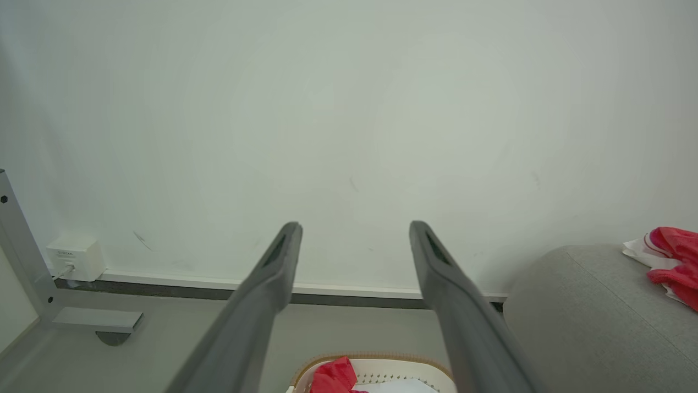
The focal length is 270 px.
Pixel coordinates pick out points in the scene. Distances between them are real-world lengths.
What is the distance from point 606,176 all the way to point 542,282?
325 mm

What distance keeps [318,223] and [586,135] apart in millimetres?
633

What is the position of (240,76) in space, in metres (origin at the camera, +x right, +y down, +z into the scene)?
(-0.196, -0.217, 0.490)

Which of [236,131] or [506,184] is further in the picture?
[506,184]

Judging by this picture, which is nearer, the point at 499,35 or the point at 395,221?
the point at 499,35

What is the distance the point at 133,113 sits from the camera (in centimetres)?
50.0

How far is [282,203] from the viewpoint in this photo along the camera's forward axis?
23.66 inches

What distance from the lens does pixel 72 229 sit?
0.587 meters

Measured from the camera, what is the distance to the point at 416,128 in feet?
1.815

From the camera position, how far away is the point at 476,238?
682 millimetres

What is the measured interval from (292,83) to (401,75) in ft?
0.671

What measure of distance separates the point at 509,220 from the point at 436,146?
0.955ft

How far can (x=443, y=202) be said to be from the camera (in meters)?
0.631

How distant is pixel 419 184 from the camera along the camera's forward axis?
0.606 m

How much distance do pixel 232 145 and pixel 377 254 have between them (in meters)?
0.418

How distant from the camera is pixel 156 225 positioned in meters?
0.599

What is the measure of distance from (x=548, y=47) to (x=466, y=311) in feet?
2.106

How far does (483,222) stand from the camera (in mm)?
663

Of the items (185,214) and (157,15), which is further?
(185,214)

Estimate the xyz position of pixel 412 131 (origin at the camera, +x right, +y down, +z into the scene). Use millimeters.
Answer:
(131, -133, 555)

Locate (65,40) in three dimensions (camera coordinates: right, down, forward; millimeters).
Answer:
(-494, -273, 442)
